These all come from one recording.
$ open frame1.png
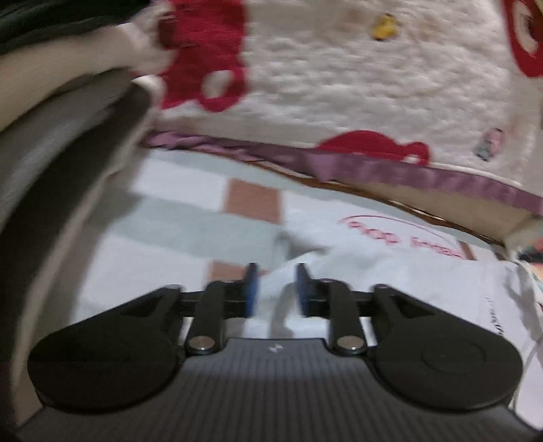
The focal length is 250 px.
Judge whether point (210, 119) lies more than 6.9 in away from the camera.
Yes
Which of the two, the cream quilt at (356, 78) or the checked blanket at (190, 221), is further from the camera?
The cream quilt
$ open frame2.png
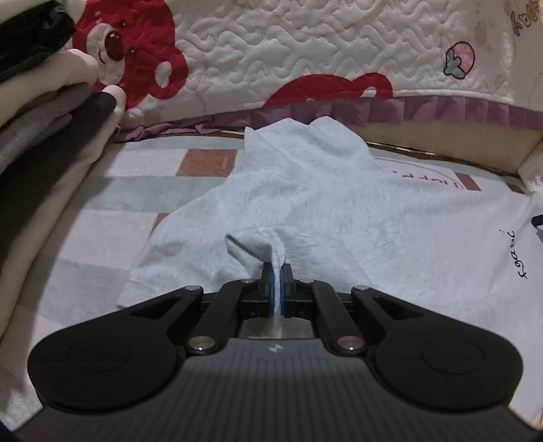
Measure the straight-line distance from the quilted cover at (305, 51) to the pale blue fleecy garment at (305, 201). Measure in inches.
8.3 in
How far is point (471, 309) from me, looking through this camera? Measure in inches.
6.6 in
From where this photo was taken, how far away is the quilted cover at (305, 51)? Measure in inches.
11.3 in
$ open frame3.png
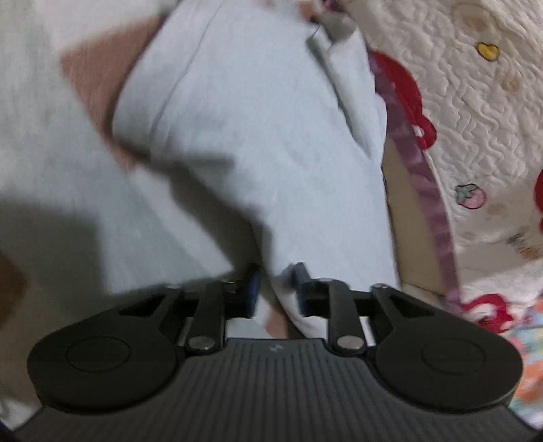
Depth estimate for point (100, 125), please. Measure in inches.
3.6 in
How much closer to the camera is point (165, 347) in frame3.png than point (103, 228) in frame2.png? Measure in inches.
6.2 in
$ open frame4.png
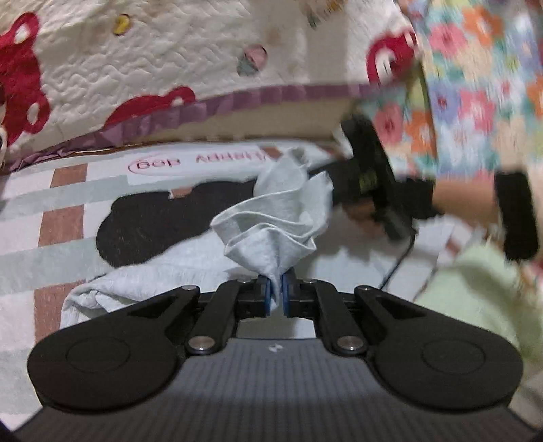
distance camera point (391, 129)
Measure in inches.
28.4 in
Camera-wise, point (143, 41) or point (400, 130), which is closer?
Point (143, 41)
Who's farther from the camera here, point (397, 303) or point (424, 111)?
Point (424, 111)
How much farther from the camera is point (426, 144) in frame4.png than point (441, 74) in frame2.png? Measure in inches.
16.8 in
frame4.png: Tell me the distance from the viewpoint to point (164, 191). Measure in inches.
14.2 in
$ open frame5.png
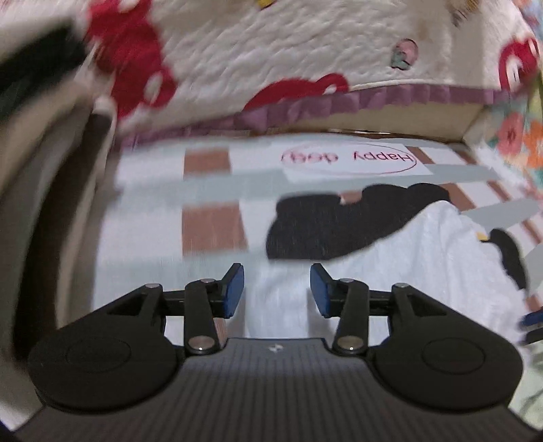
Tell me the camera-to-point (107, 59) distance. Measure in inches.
10.1 in
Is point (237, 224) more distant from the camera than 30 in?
No
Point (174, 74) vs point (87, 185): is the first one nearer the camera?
No
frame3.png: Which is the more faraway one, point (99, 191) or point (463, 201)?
Point (463, 201)
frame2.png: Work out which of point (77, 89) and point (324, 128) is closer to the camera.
Point (77, 89)
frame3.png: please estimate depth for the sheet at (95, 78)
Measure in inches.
3.3 in
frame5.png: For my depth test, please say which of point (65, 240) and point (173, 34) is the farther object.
Point (173, 34)
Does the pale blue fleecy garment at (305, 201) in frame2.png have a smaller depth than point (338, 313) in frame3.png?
No
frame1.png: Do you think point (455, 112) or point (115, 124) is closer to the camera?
Point (115, 124)
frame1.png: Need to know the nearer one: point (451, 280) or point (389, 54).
Point (389, 54)
